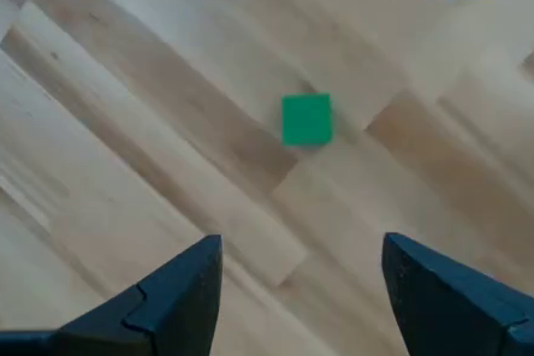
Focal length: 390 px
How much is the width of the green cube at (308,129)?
about 2.9 cm

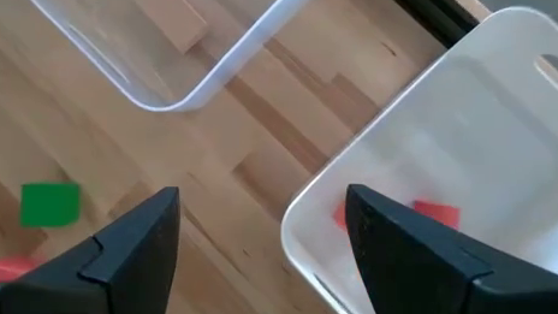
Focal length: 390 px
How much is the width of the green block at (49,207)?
about 4.0 cm

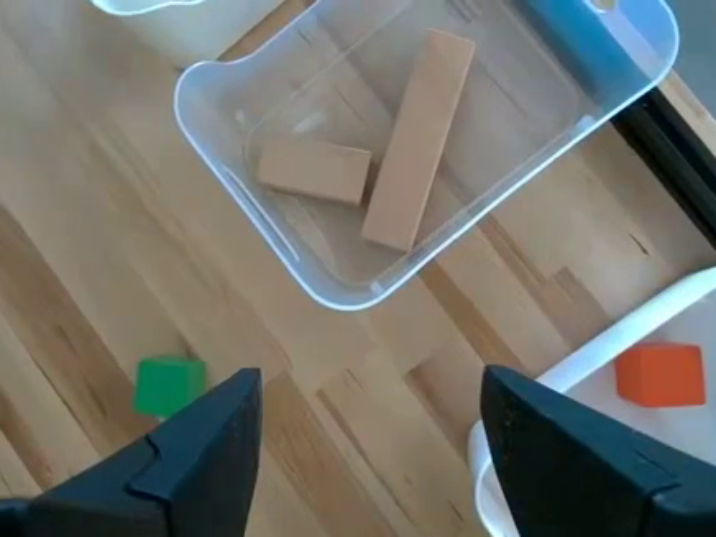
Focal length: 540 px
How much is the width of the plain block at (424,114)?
about 2.8 cm

